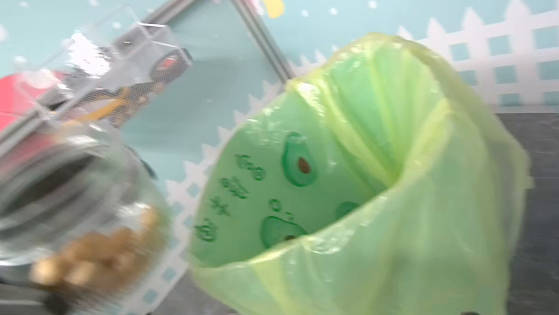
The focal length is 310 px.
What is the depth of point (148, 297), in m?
0.76
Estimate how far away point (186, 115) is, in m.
0.77
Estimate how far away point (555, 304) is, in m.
0.31
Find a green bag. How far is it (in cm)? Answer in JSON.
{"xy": [359, 219], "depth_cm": 16.4}
